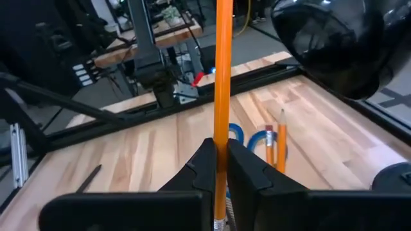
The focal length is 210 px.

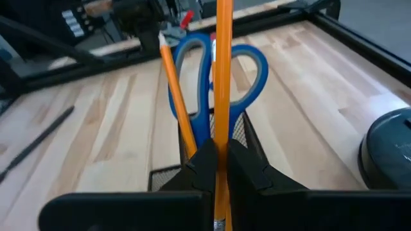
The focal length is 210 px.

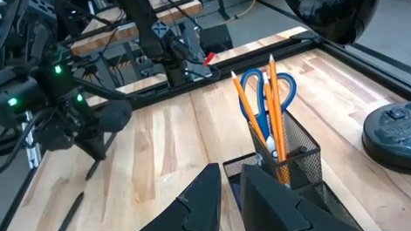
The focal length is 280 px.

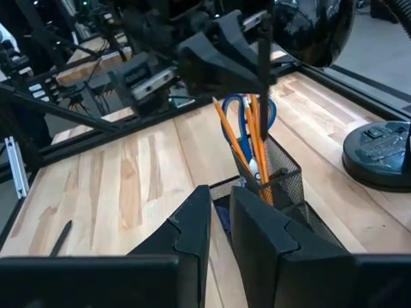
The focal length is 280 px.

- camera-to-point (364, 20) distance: 10.4 ft.
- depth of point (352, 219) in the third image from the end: 0.1 ft.
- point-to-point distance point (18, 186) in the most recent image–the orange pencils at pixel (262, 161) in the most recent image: 1.9 ft.
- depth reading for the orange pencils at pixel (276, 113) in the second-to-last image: 1.2 ft.
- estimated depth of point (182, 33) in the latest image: 0.8 ft.
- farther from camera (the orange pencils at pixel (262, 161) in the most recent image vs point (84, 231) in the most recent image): Point (84, 231) in the most recent image.
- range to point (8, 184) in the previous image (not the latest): 7.2 ft.
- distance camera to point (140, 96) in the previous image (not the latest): 2.4 ft.
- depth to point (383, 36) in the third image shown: 8.1 ft.
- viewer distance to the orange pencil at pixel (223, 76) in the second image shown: 0.3 ft.
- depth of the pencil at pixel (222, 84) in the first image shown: 0.3 ft.
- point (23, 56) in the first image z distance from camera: 9.7 ft.
